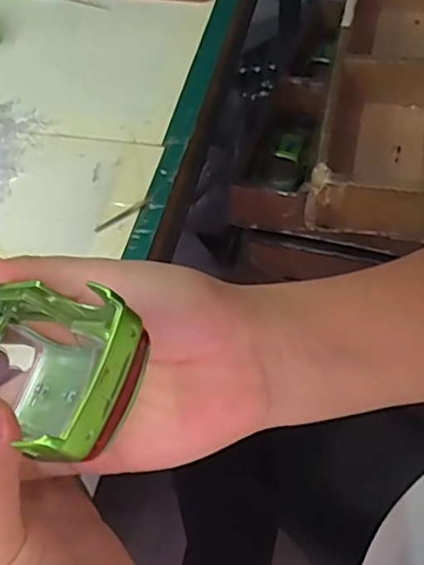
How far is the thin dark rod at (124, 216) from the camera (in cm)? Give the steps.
Endpoints: (94, 230), (149, 201)
Real size ≈ 4.1 cm
Apparent size = √((149 − 94)² + (230 − 201)²) = 62 px
Focal length ≈ 620 px
Distance = focal length × real size / apparent size = 620 × 4.1 / 62 = 41.0 cm
